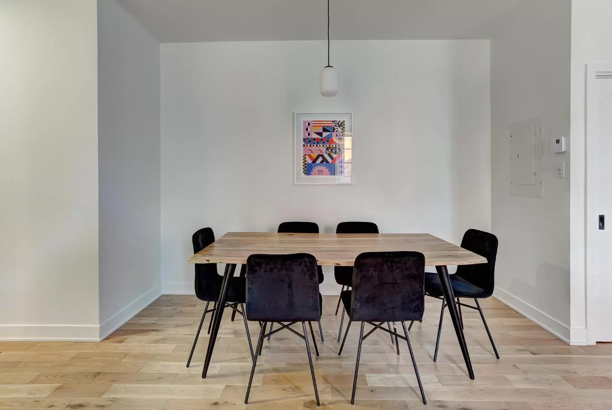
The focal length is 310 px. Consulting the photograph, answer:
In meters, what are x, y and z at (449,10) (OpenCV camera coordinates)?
(1.34, -1.83, 2.92)

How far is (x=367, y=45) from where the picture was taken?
3.53 meters

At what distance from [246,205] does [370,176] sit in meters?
1.47

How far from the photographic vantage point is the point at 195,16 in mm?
3010

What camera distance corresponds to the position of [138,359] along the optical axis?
87.2 inches

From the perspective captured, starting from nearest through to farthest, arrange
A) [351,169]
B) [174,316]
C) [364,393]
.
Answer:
1. [364,393]
2. [174,316]
3. [351,169]

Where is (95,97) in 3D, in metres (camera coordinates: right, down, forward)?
(-1.68, -0.86, 2.49)

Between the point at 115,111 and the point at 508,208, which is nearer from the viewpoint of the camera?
the point at 115,111

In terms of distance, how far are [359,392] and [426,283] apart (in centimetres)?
101

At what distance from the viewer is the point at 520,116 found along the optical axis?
3.03 metres

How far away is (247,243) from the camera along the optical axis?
2.38m

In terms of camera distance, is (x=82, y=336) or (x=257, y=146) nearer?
(x=82, y=336)

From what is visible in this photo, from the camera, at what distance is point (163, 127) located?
359 cm

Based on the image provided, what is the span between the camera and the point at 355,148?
140 inches

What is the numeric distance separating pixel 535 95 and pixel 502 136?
0.57 metres

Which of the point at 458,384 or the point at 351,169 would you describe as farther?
the point at 351,169

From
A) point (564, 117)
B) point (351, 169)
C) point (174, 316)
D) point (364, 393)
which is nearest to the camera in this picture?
point (364, 393)

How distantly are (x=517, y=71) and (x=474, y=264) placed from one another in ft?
6.61

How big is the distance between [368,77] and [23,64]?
3155 millimetres

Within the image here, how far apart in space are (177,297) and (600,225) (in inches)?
157

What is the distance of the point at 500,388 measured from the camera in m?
1.89

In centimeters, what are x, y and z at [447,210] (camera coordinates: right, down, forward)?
(163, 6, 359)

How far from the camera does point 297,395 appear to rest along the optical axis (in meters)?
1.84
